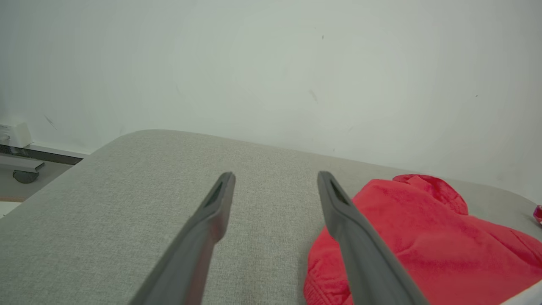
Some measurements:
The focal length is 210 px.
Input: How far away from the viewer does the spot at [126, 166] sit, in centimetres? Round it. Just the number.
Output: 31
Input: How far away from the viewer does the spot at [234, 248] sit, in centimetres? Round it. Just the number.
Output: 21
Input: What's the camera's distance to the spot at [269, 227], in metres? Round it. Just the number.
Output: 0.24
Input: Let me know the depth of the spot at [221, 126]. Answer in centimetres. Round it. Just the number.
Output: 71
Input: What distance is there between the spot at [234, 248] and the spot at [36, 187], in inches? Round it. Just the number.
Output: 32
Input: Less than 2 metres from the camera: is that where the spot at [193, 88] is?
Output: Yep
